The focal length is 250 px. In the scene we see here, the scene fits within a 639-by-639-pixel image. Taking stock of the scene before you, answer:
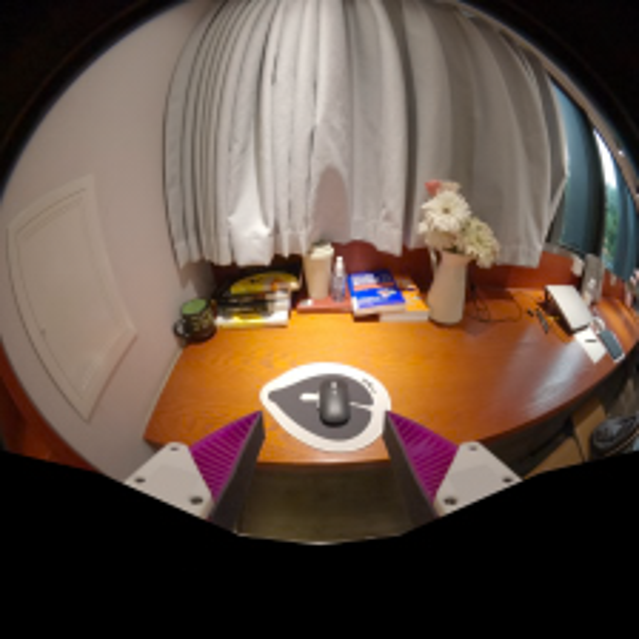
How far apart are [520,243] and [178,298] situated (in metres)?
1.079

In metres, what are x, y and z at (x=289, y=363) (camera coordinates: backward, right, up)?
(-0.578, -0.071, -0.106)

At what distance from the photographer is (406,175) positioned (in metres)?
0.518

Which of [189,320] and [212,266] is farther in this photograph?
[212,266]

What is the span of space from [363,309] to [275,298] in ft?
0.814

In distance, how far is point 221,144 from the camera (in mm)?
429

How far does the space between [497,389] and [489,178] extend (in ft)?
2.029

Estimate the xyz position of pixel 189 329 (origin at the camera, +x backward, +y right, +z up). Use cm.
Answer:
(-60.9, -35.1, -2.9)

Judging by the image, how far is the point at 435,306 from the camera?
2.194ft

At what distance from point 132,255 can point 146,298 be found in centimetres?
10.9

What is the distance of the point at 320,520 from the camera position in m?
0.816

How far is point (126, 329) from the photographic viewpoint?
39.7cm

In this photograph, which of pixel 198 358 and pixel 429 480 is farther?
pixel 198 358

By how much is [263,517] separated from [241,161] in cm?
130.4

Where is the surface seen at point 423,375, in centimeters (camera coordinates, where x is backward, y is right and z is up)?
(-52.5, 23.6, -12.8)

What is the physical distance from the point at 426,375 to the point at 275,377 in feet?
1.126

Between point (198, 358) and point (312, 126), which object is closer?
point (312, 126)

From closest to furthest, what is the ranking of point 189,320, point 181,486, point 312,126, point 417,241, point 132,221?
point 181,486 < point 132,221 < point 312,126 < point 189,320 < point 417,241

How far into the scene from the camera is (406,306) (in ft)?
2.213

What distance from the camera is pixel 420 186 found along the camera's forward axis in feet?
1.854

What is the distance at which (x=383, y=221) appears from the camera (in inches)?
23.83

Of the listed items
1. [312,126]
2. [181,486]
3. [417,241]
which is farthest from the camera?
[417,241]

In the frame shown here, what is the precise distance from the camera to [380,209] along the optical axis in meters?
0.610
